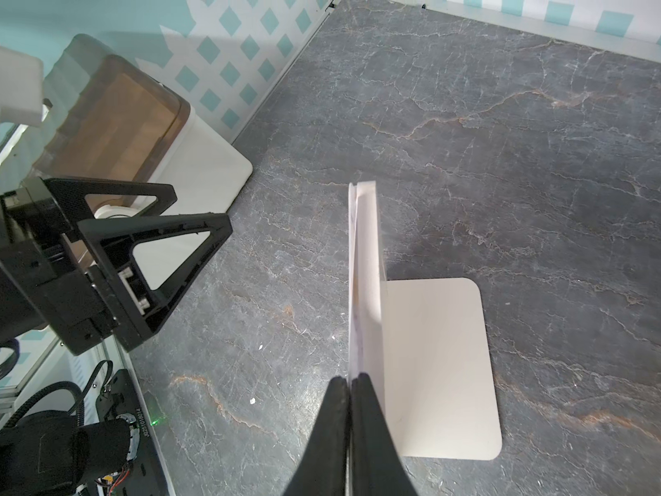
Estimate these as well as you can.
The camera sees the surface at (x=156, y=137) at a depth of 0.35 m.
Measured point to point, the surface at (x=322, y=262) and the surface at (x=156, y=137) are 0.25 m apart.
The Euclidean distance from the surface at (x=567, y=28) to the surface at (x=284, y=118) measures 0.41 m.
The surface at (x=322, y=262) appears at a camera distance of 0.37 m.
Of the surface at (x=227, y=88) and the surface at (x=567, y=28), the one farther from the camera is the surface at (x=227, y=88).
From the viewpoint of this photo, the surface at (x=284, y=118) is 0.48 m away.
